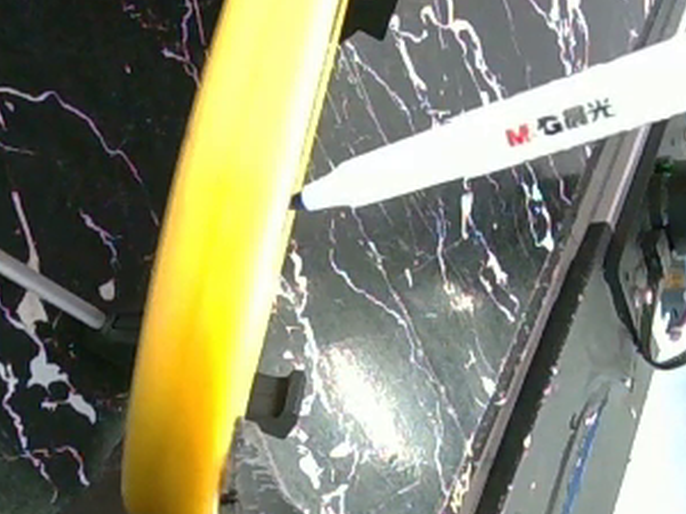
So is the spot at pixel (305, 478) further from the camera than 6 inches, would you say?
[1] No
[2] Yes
[2] Yes

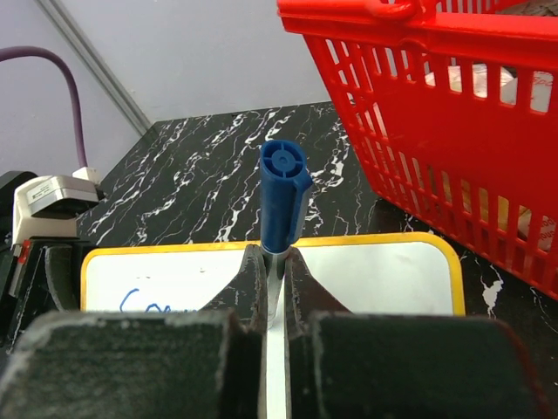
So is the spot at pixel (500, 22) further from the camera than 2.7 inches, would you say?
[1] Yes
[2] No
[1] Yes

